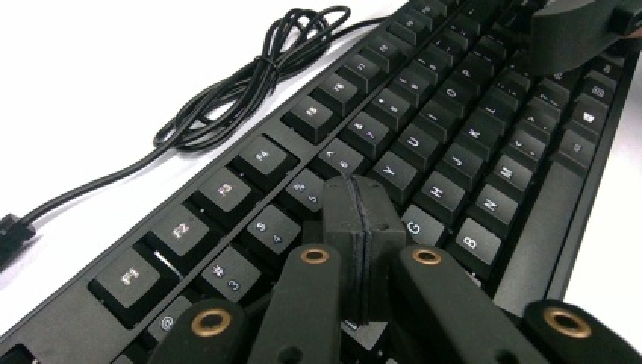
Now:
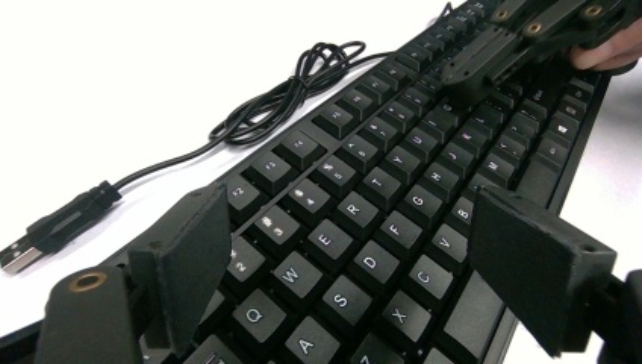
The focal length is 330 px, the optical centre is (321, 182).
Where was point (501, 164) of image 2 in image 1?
[517, 170]
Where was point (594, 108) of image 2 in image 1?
[623, 88]
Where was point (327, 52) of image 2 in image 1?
[304, 20]
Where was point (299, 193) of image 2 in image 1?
[260, 226]
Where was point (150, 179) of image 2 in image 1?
[76, 203]
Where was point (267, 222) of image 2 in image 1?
[218, 271]
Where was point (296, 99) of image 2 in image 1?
[263, 85]
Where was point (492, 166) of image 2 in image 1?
[506, 172]
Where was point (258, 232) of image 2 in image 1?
[206, 286]
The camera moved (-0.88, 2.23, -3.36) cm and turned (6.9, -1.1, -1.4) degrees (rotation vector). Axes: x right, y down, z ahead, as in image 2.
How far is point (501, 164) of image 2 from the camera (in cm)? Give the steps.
Match in image 1: (517, 170)
Lens distortion: small
Corrected for the turn = (517, 170) rotated by (-6.9, 1.1, 1.4) degrees = (526, 215)
Parallax in y = 215 − 164 = 51 px
Pixels from centre = 215 − 182 = 33 px
Depth = (focal length × move down − pixels from centre × move ahead) / parallax = (330 × 2.23 − 33 × (-3.36)) / 51 = (735.9 − (-110.88)) / 51 = 846.78 / 51 = 16.6 cm
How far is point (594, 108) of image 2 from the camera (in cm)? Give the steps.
Match in image 1: (623, 88)
Lens distortion: small
Corrected for the turn = (623, 88) rotated by (-6.9, 1.1, 1.4) degrees = (629, 136)
Parallax in x = 629 − 594 = 35 px
Pixels from centre = 629 − 321 = 308 px
Depth = (focal length × move right − pixels from centre × move ahead) / parallax = (330 × (-0.88) − 308 × (-3.36)) / 35 = (-290.4 − (-1034.88)) / 35 = 744.48 / 35 = 21.3 cm
